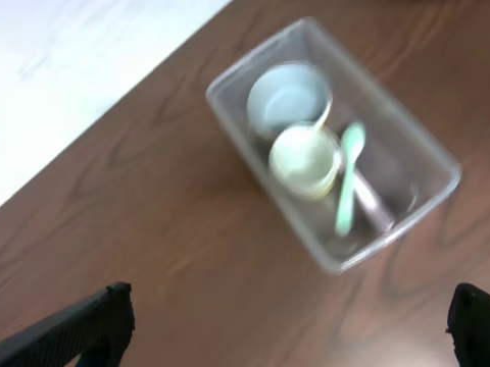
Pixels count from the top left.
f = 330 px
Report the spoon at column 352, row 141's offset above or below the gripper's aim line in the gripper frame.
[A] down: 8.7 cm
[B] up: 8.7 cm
[A] down: 8.7 cm
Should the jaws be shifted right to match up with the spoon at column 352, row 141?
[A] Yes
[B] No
[A] Yes
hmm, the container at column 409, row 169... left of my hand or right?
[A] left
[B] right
[B] right
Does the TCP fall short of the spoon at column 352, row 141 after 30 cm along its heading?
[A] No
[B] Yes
[B] Yes
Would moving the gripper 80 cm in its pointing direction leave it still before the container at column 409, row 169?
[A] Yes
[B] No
[B] No
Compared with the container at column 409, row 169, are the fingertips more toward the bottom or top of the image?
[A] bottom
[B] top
[A] bottom
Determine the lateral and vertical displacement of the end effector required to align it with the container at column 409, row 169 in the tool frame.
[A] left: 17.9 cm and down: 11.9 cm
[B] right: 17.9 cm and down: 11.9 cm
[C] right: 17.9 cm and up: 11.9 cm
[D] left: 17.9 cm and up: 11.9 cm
[B] right: 17.9 cm and down: 11.9 cm
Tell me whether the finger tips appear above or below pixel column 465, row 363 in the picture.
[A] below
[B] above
[B] above
